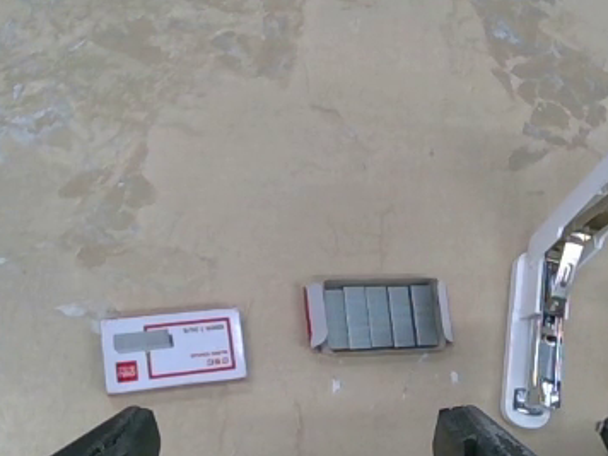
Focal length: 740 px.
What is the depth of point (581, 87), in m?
0.497
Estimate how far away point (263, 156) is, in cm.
41.8
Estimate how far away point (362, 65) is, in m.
0.451
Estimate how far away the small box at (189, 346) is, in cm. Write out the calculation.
Real span ≈ 6.8 cm
Endpoints: (102, 357), (241, 341)
Span in pixels = √((241 - 102)² + (357 - 341)²) = 140 px
Depth = focal length × real span / span in pixels = 740 × 6.8 / 140 = 35.9 cm
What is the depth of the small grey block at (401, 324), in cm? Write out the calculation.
Real span ≈ 3.3 cm
Endpoints: (397, 288), (405, 347)
Span in pixels = √((405 - 397)² + (347 - 288)²) = 60 px
Depth = focal length × real span / span in pixels = 740 × 3.3 / 60 = 40.7 cm
